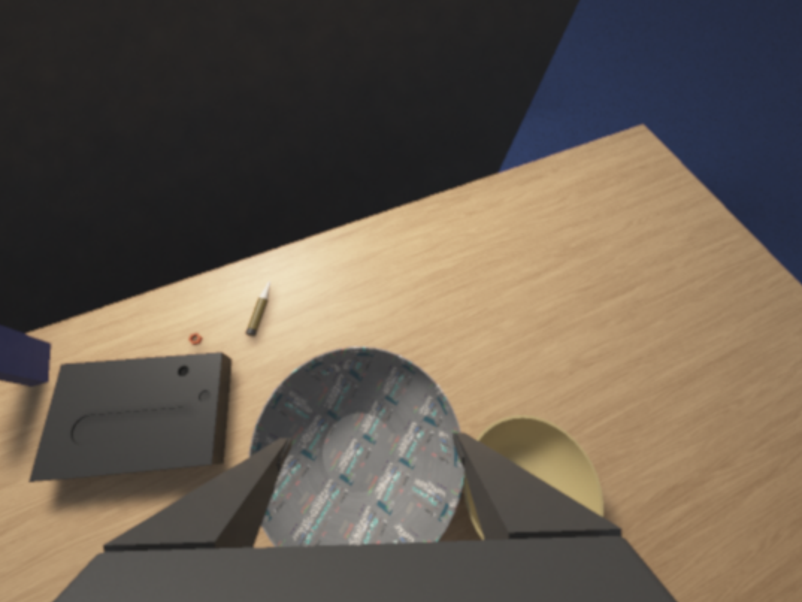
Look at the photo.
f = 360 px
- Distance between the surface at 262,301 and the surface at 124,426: 0.235 m
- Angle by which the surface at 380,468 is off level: 0 degrees
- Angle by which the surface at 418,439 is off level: 43 degrees
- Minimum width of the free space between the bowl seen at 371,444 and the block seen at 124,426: 0.073 m
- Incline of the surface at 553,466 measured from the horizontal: 45 degrees
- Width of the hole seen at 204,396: 0.016 m
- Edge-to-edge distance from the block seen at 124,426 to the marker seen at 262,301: 0.039 m
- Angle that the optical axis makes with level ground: 67 degrees
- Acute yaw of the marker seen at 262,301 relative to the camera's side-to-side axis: 80 degrees
